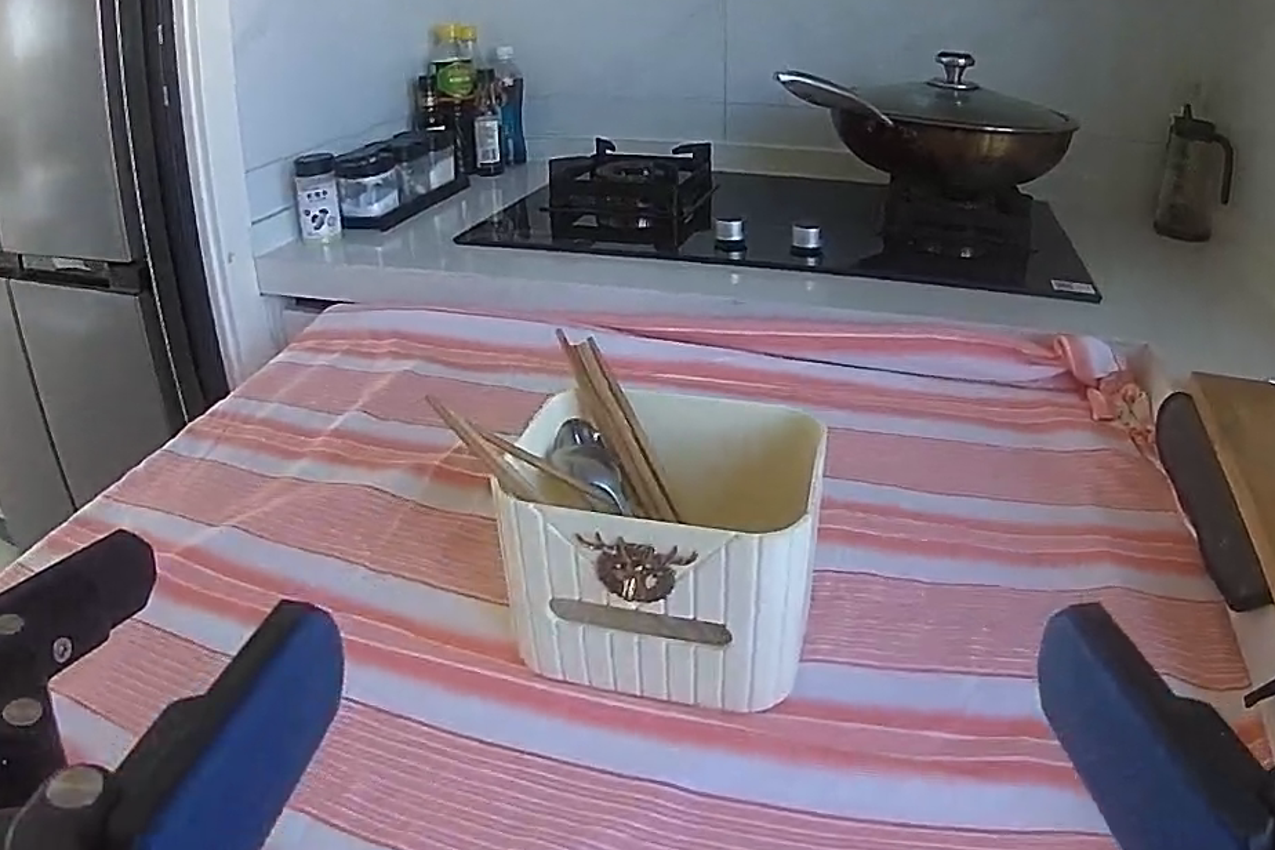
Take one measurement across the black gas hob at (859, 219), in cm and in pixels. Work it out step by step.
Physical size ≈ 69.7 cm
Edges: (536, 190), (1066, 239)
Size in the image = √((1066 - 536)² + (239 - 190)²) = 532 px
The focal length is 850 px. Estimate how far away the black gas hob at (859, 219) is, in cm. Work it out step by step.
Distance = focal length × physical size / size in the image = 850 × 69.7 / 532 = 111.4 cm
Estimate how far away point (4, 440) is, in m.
1.288
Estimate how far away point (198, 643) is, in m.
0.448
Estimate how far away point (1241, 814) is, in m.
0.066
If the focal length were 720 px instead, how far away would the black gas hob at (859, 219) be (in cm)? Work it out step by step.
Distance = focal length × physical size / size in the image = 720 × 69.7 / 532 = 94.3 cm
